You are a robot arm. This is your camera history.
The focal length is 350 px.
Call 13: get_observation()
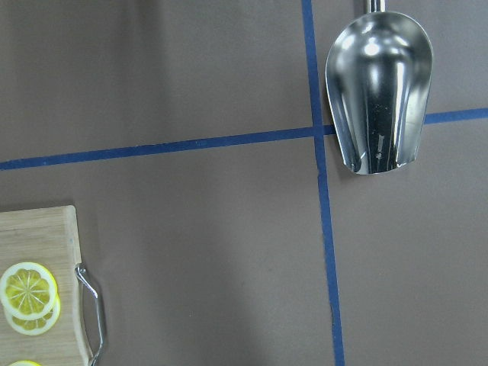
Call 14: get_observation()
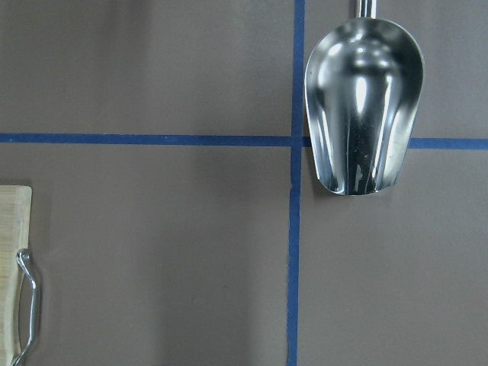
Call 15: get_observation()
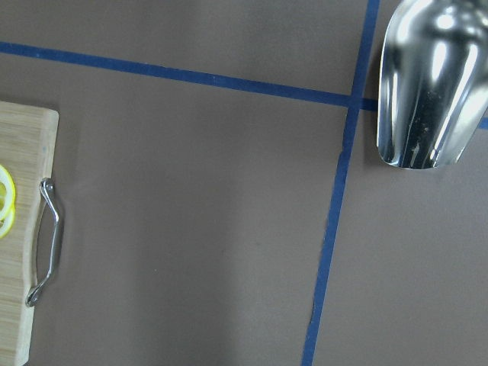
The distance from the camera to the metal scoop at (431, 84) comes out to 11.1 inches.
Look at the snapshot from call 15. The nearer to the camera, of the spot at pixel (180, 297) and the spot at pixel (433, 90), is the spot at pixel (433, 90).
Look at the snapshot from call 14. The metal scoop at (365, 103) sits 12.0 inches from the camera.
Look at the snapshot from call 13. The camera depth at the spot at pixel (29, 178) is 14.7 inches.
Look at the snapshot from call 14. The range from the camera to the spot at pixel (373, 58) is 11.9 inches.
